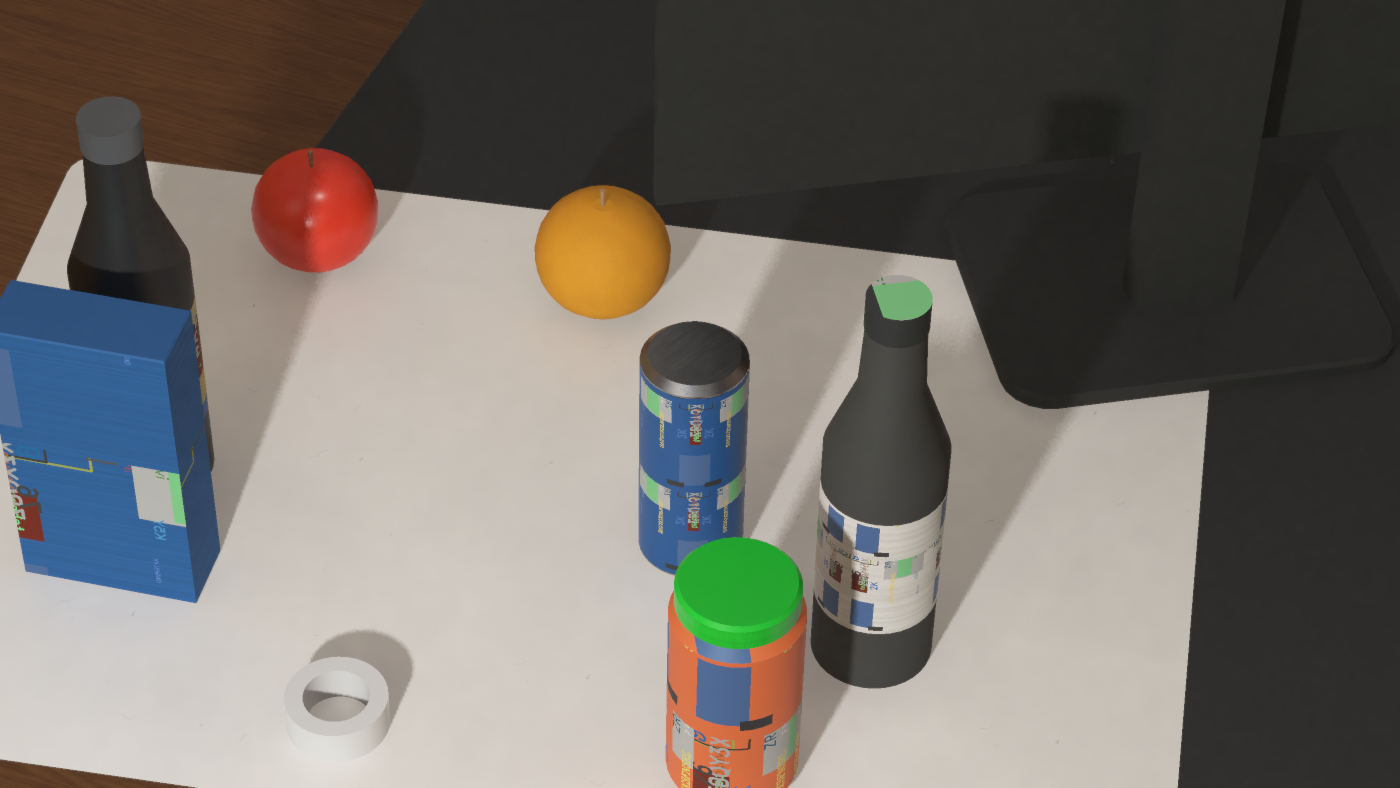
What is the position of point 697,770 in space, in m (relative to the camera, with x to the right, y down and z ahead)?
(-0.001, 0.175, 1.522)

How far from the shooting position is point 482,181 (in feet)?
6.121

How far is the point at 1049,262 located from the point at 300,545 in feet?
1.471

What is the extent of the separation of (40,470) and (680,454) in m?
0.310

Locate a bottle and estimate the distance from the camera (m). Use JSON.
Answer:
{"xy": [882, 501], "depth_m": 1.506}

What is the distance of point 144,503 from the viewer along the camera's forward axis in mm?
1585

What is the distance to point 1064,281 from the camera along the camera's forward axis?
1.798 metres

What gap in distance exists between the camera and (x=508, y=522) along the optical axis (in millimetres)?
1673

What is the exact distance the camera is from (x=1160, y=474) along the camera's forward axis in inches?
67.19

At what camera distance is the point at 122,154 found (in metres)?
1.538

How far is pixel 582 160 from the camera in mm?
1881

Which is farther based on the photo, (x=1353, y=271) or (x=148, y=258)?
(x=1353, y=271)

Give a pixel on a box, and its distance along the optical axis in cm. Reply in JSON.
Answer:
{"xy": [106, 441], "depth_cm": 156.1}

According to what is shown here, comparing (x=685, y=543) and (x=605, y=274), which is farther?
(x=605, y=274)

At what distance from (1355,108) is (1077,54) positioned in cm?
16.9

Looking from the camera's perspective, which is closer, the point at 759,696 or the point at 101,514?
the point at 759,696

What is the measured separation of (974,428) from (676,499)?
202 millimetres

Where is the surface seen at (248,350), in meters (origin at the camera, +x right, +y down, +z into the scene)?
(-0.243, -0.023, 1.762)

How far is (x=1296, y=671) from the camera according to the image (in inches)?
63.42
